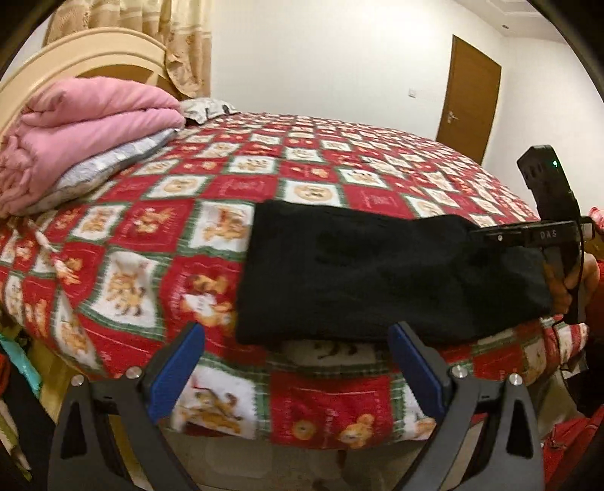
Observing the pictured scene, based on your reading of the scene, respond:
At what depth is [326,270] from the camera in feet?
0.60

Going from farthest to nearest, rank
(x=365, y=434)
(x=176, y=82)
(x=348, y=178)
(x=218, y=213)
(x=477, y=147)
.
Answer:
1. (x=477, y=147)
2. (x=176, y=82)
3. (x=348, y=178)
4. (x=218, y=213)
5. (x=365, y=434)

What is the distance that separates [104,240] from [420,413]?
0.36 metres

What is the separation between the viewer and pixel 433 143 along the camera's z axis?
1203 millimetres

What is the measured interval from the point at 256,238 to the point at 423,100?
2.81 m

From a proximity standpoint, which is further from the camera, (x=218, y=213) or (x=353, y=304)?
(x=218, y=213)

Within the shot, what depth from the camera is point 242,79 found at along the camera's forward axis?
5.600ft

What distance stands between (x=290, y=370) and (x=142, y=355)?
115mm

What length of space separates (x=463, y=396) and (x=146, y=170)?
1.662 feet

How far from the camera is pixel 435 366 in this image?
7.1cm

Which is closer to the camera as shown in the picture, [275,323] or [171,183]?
[275,323]

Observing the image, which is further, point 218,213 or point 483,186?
point 483,186

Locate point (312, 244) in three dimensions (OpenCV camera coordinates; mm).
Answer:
(15, -11, 196)

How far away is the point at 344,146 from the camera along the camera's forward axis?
596 mm

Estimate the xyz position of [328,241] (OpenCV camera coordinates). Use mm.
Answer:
(29, -14, 200)

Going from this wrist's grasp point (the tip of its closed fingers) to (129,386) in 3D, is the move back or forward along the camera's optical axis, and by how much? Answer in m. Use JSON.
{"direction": "back", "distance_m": 0.076}

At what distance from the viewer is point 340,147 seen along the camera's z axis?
579mm

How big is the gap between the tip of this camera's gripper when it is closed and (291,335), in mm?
19

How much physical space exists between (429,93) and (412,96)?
0.25m

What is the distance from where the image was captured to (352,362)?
0.16 metres

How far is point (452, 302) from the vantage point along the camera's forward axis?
0.18 m

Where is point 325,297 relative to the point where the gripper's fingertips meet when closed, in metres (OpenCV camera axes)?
(0.021, -0.007, 0.029)

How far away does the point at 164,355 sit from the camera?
0.08m

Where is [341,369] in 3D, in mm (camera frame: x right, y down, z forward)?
(34, 82, 153)

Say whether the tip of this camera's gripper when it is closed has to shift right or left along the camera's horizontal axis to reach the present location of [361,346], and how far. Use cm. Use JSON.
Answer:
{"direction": "right", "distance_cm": 5.1}

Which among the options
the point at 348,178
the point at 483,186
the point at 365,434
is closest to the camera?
the point at 365,434

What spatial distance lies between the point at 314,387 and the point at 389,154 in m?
0.72
